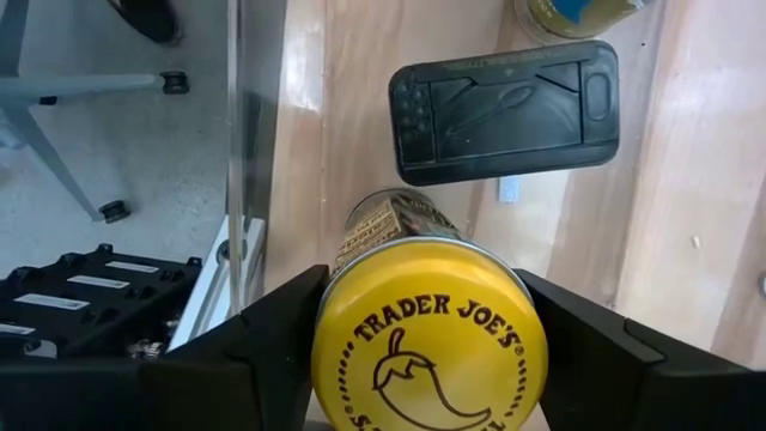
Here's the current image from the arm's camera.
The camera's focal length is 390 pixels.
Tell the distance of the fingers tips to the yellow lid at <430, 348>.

Around 38 millimetres

